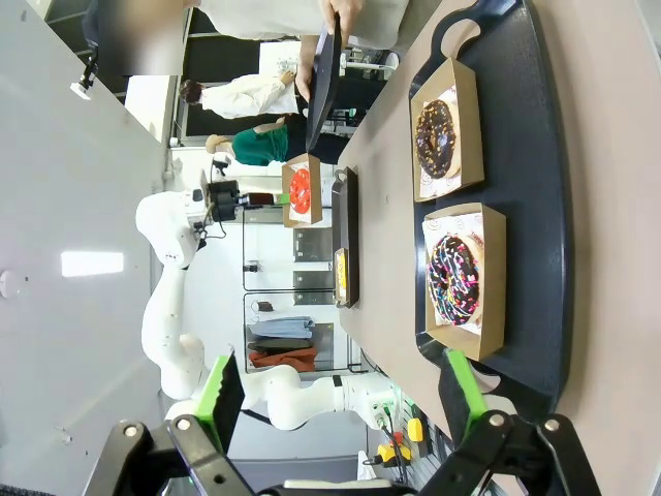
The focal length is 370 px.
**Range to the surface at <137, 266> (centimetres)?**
335.7 cm.

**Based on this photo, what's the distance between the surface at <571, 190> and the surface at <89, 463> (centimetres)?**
305.4 cm.

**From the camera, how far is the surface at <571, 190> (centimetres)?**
24.0 cm.

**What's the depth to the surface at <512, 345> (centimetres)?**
31.2 cm.

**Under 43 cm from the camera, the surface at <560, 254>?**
Yes.

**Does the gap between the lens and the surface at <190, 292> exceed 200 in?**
No.

